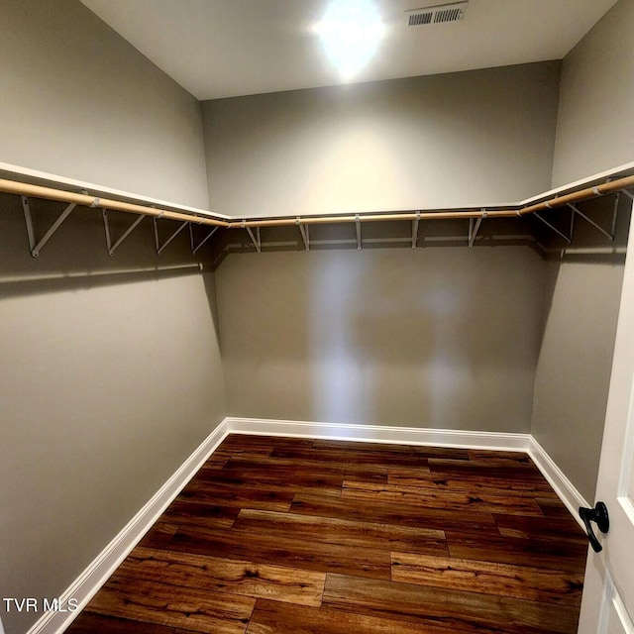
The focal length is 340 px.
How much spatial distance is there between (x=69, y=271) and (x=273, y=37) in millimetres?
1481

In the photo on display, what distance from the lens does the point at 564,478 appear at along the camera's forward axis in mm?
1954

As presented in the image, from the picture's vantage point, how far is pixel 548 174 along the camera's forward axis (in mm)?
2074

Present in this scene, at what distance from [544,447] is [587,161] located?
173cm

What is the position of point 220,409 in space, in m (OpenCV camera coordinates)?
(-0.77, 0.74, 2.70)

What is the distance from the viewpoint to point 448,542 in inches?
66.5

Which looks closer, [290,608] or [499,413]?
[290,608]

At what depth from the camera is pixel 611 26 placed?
153cm

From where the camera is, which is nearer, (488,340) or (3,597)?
(3,597)

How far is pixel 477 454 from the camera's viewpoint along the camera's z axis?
7.93 ft

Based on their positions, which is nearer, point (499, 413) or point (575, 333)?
point (575, 333)

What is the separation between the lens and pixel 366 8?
4.95 ft

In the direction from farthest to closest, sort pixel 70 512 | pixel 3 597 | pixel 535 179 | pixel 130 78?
pixel 535 179
pixel 130 78
pixel 70 512
pixel 3 597

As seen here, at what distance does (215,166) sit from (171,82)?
21.0 inches

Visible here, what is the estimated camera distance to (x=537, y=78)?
6.49 feet

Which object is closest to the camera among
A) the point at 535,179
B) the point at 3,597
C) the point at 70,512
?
the point at 3,597

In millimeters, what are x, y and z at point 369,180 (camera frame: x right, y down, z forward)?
(348, -911, 2252)

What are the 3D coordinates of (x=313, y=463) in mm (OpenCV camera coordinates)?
(-24, 1026, 2365)

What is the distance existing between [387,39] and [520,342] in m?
1.98

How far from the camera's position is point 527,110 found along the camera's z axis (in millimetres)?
2020

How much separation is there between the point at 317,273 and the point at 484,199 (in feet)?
3.89

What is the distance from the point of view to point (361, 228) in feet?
7.59

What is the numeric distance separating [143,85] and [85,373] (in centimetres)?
152
